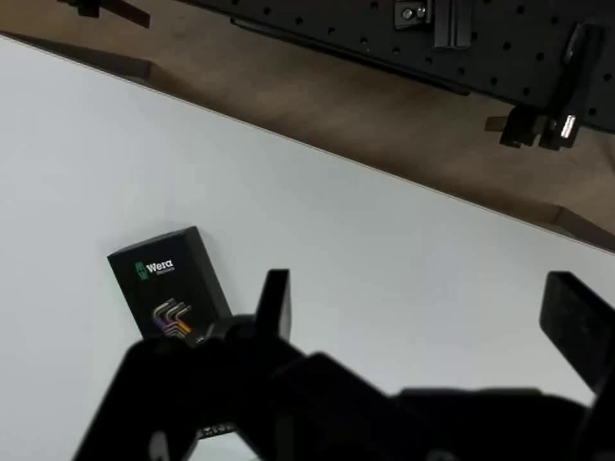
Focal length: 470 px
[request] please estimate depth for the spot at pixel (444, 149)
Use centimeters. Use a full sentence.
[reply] Along the camera's viewing axis, the spot at pixel (444, 149) is 120.7 centimeters out.
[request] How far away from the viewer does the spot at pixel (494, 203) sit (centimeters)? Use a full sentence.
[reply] From the lens, the spot at pixel (494, 203) is about 122.4 centimeters away.
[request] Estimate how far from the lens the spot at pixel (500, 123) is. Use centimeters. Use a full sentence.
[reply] Seen from the camera, the spot at pixel (500, 123) lies at a depth of 54.4 centimeters.
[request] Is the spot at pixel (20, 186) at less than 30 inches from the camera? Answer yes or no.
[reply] Yes.
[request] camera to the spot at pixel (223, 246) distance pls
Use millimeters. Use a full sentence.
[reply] Along the camera's viewing axis, the spot at pixel (223, 246) is 535 millimeters out.
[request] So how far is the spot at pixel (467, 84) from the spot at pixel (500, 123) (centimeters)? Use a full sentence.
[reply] The spot at pixel (500, 123) lies at a distance from the spot at pixel (467, 84) of about 15.6 centimeters.
